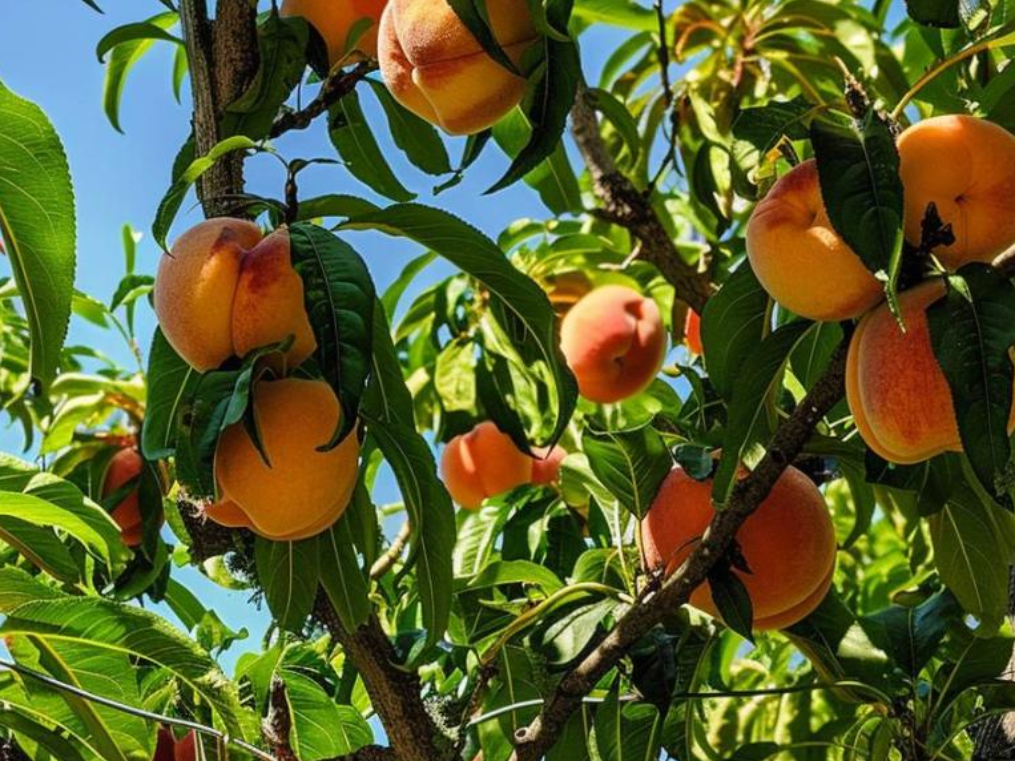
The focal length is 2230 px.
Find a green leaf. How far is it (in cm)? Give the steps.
Pixel: (337, 314)
Edges: (321, 226), (355, 427)
Apparent span = sqrt((355 - 321)**2 + (427 - 226)**2) = 204 px
Real span ~ 7.5 cm
Distance = focal length * real span / apparent span = 2230 * 7.5 / 204 = 82.0 cm
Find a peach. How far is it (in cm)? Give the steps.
Pixel: (761, 540)
Edges: (645, 514), (832, 568)
Apparent span = sqrt((832 - 645)**2 + (568 - 514)**2) = 195 px
Real span ~ 8.4 cm
Distance = focal length * real span / apparent span = 2230 * 8.4 / 195 = 96.1 cm
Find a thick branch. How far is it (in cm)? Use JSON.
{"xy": [668, 587], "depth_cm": 92.7}
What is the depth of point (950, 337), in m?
0.809
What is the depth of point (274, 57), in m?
0.909
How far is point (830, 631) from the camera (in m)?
1.044
